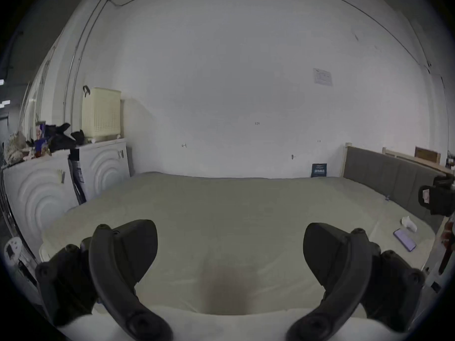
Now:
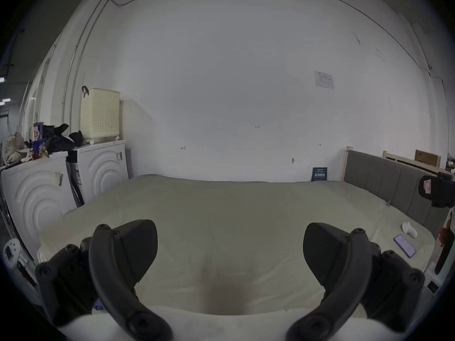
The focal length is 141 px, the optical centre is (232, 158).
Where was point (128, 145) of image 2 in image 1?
[129, 143]
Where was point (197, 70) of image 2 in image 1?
[197, 68]
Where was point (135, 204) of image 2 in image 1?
[137, 200]
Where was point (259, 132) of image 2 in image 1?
[259, 129]
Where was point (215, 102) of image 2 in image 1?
[215, 100]
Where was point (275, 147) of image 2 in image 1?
[275, 144]
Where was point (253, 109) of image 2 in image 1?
[253, 106]
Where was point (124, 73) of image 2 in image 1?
[124, 73]
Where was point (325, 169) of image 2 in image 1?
[325, 165]
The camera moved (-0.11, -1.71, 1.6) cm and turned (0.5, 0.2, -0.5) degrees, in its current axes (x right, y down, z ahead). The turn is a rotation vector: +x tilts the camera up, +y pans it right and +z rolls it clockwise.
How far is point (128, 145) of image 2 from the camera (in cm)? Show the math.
Same point in image 1: (129, 143)
Lens distortion: too large to triangulate
Estimated depth: about 122.0 cm
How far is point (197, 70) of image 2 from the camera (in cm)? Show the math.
Same point in image 1: (197, 68)
Lens distortion: too large to triangulate
Estimated depth: about 106.9 cm
